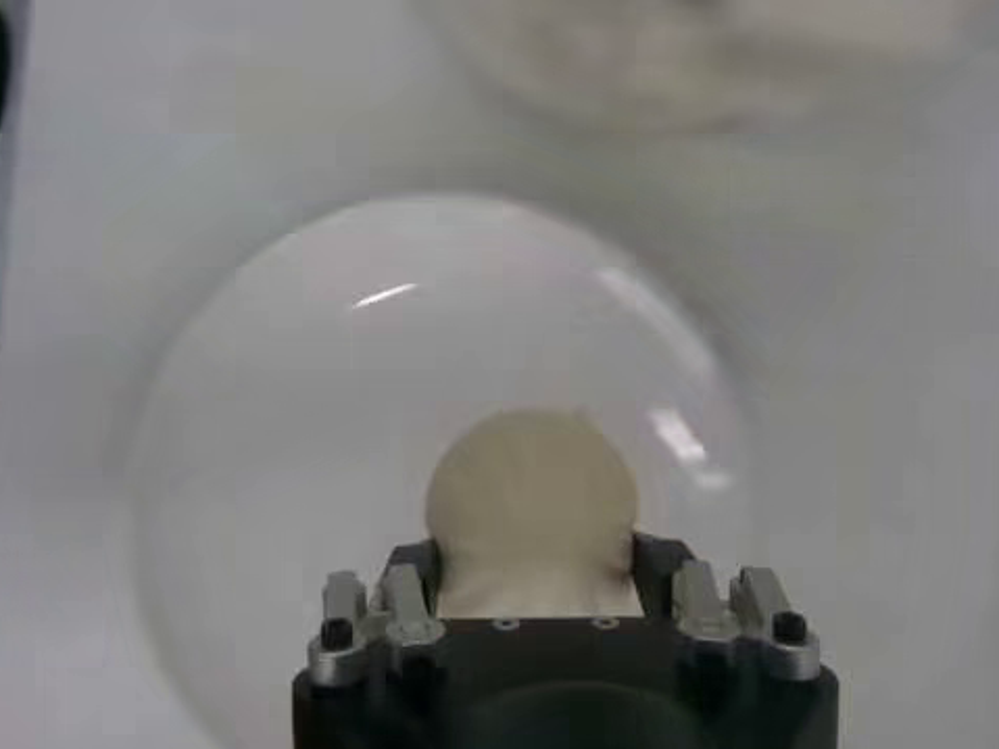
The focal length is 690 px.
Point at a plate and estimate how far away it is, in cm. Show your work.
Pixel: (274, 420)
Opposite edges: (139, 566), (687, 321)
Apparent size = sqrt((687 - 139)^2 + (566 - 321)^2) = 600 px
True size ≈ 29.6 cm
Distance = focal length * true size / apparent size = 690 * 29.6 / 600 = 34.0 cm
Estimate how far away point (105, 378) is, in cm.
33.2
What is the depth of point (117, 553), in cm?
33.3
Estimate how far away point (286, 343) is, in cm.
33.6
